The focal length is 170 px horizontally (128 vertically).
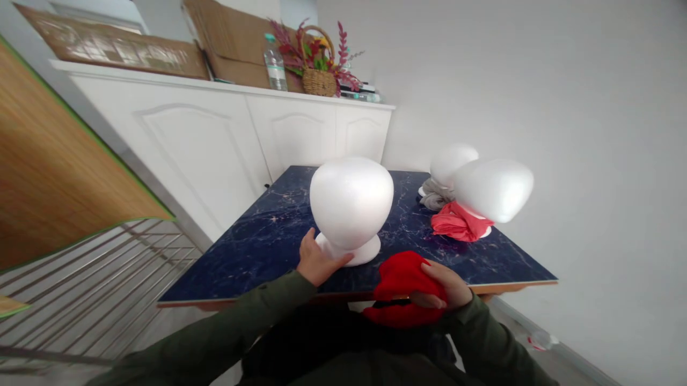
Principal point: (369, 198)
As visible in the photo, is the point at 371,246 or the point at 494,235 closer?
the point at 371,246

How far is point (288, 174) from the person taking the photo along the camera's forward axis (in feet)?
2.660

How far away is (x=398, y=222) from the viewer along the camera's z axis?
0.545 metres

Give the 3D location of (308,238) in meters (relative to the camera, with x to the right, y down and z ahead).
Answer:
(-0.122, 0.107, 0.339)

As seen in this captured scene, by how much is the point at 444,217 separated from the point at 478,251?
0.480ft

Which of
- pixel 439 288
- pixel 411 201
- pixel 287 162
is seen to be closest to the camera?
pixel 439 288

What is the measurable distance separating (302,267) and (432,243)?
34.6 cm

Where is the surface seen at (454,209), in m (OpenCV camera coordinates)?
(0.267, 0.045, 0.531)

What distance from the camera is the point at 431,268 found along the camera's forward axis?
210 mm

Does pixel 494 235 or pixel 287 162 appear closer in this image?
pixel 494 235

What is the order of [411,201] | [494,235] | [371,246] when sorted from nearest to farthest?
[371,246], [494,235], [411,201]

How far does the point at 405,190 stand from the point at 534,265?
1.652 feet

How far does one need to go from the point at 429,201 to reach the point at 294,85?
35.32 inches

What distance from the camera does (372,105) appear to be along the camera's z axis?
914 millimetres

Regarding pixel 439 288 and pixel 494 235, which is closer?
pixel 439 288

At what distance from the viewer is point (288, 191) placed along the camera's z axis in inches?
25.96

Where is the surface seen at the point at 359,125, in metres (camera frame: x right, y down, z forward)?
(-0.060, -0.570, 0.999)

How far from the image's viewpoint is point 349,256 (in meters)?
0.314

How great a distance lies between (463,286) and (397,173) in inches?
31.23

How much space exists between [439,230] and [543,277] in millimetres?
268

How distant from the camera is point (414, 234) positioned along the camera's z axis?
49.9 cm

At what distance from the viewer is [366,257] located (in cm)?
38.2

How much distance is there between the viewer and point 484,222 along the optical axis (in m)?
0.460
